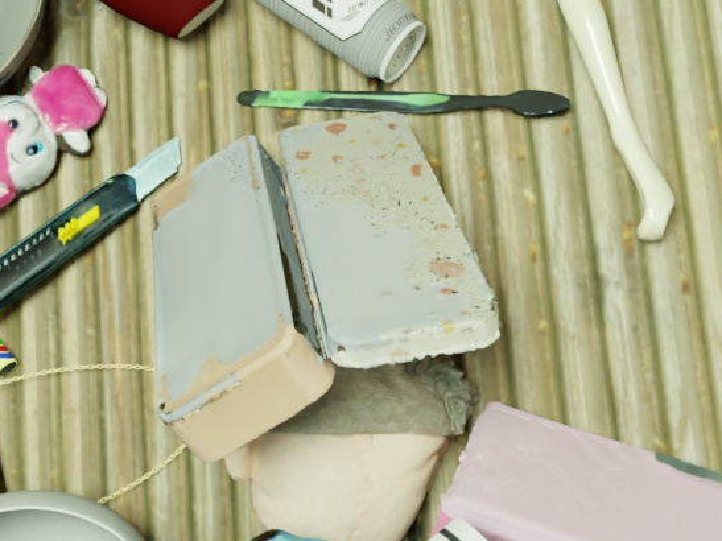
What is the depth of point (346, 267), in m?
0.55
